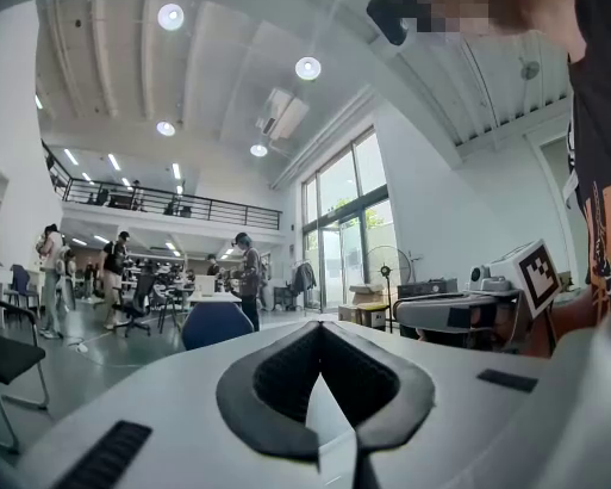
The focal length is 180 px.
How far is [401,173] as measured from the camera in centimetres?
278.4

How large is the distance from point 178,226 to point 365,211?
5616mm

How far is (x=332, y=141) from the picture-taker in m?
4.49

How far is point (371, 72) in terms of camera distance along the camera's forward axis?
98.9cm

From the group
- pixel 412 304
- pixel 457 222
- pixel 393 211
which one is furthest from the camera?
pixel 393 211

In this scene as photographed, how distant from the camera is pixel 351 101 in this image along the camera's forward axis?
3482 millimetres

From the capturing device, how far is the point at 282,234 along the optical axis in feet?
22.00

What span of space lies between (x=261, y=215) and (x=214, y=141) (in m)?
3.52

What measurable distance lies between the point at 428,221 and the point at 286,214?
505.9 centimetres

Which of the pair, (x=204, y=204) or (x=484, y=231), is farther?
(x=204, y=204)

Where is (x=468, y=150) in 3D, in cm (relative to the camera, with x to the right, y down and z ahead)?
(226.9, -128.8, 173.7)

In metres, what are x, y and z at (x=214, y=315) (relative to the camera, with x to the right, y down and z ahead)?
(-0.602, 0.474, 1.104)

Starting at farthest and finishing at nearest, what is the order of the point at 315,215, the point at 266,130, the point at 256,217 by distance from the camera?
the point at 256,217
the point at 315,215
the point at 266,130

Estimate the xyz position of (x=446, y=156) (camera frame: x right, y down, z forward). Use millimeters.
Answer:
(1868, -1157, 1824)

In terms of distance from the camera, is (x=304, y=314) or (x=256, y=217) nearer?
(x=304, y=314)

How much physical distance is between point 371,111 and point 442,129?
8.885 ft

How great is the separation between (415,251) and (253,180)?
619.2 centimetres

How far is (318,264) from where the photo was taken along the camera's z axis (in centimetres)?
530.4

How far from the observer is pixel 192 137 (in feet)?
18.53

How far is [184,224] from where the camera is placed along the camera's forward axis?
207.09 inches

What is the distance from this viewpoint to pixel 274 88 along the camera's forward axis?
3.44m

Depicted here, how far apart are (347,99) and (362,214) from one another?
3222 mm

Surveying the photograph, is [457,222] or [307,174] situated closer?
[457,222]
